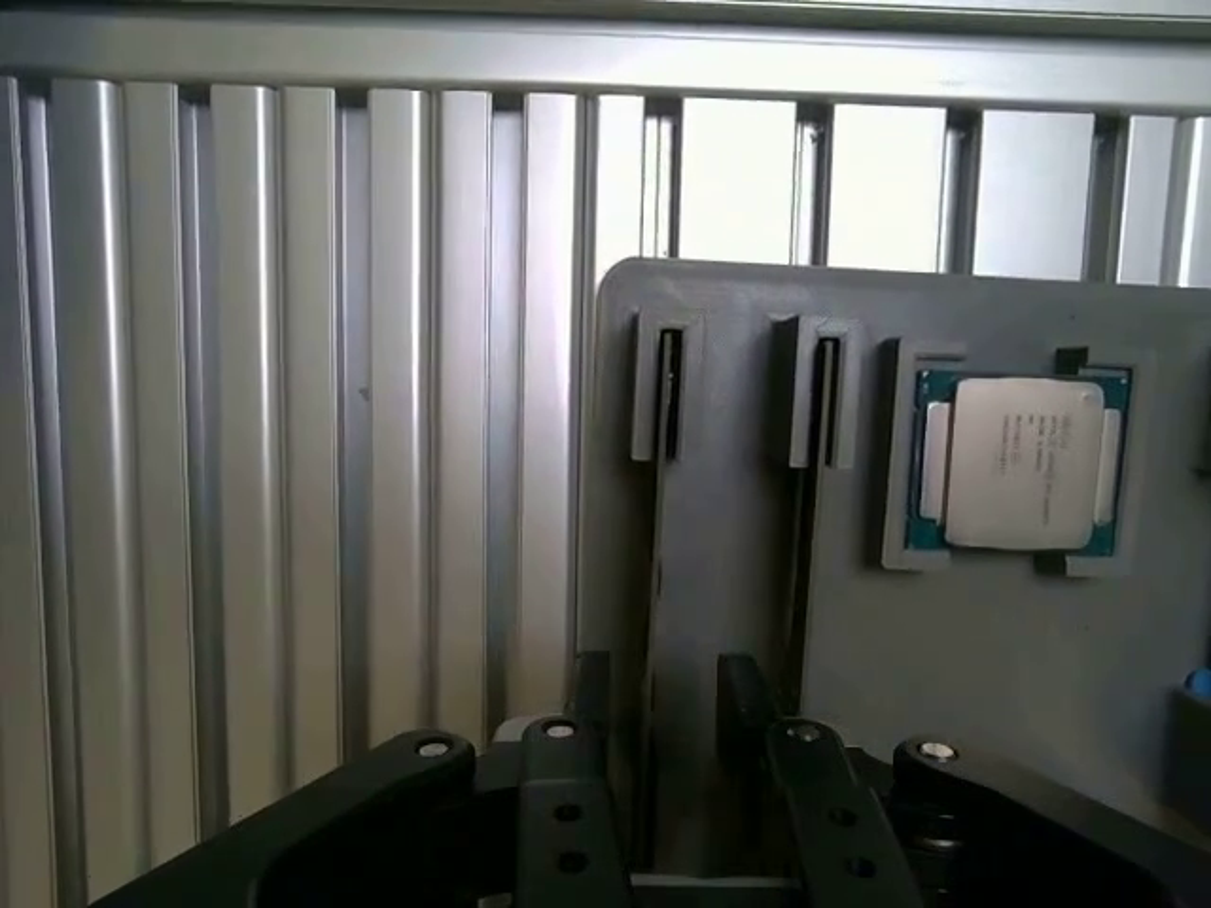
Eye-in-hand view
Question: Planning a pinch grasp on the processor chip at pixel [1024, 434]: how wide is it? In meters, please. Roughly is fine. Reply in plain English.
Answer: The processor chip at pixel [1024, 434] has a width of 0.04 meters.

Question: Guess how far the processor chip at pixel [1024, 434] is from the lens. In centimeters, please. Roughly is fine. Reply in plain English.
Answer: The depth of the processor chip at pixel [1024, 434] is 18 centimeters.

